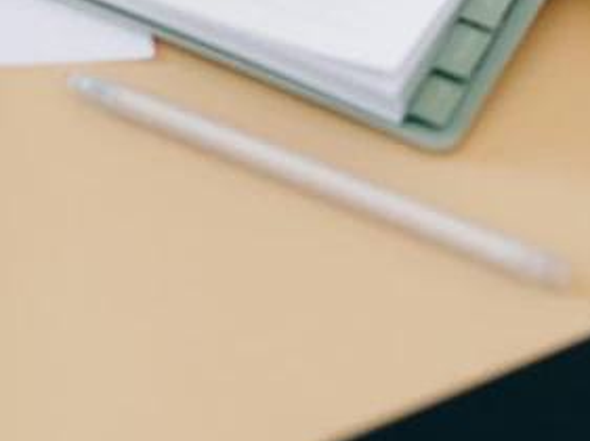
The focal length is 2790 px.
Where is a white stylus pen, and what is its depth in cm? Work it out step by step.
Pixel: (330, 181)
Edges: (70, 76), (570, 278)
Size in pixels = sqrt((570 - 70)**2 + (278 - 76)**2) = 539 px
Actual size ~ 14.0 cm
Depth = focal length * actual size / size in pixels = 2790 * 14.0 / 539 = 72.5 cm
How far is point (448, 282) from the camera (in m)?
0.716
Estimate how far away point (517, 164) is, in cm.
74.0
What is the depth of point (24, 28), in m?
0.758
